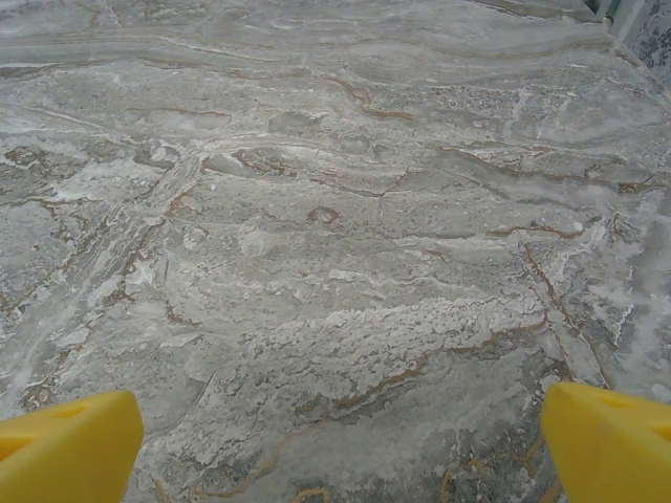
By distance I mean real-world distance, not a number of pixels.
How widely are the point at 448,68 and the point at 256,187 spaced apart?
17.0 centimetres

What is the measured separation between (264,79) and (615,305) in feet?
0.798

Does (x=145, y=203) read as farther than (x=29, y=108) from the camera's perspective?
No

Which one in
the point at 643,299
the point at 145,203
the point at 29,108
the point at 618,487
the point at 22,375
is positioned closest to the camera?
the point at 618,487

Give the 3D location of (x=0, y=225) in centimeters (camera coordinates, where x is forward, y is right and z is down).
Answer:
(19.9, -16.5, -1.3)

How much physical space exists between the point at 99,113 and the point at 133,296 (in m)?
0.146

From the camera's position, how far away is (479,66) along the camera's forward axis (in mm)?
288

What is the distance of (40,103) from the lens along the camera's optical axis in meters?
0.261

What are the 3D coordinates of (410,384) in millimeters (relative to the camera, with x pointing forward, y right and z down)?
(152, 27, 49)

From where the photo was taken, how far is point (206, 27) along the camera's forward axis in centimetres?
32.4

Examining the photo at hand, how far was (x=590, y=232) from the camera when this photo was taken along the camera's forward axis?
197mm

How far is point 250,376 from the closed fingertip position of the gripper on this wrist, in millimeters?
70

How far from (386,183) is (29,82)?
0.255 m

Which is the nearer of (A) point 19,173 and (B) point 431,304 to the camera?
(B) point 431,304

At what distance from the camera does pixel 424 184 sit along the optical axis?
21.6 cm

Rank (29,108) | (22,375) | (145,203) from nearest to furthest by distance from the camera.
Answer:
(22,375) → (145,203) → (29,108)

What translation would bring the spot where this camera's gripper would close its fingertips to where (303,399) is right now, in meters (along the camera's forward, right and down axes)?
(0.056, -0.013, 0.019)

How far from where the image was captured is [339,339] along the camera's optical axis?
16.4 cm

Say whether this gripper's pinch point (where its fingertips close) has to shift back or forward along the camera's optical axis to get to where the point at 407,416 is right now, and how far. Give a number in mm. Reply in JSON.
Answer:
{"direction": "forward", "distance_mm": 52}

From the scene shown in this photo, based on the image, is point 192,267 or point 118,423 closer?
point 118,423

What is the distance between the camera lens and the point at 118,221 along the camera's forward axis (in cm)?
20.1

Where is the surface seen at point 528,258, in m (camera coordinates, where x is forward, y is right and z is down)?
(0.187, 0.088, 0.003)

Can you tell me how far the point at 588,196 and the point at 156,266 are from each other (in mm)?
217

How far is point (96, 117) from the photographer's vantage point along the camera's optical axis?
0.252 m

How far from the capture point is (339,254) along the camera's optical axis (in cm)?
18.9

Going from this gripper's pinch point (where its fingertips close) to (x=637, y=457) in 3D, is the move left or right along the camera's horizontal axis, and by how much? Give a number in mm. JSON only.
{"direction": "right", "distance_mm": 48}

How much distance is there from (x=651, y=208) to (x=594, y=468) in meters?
0.182
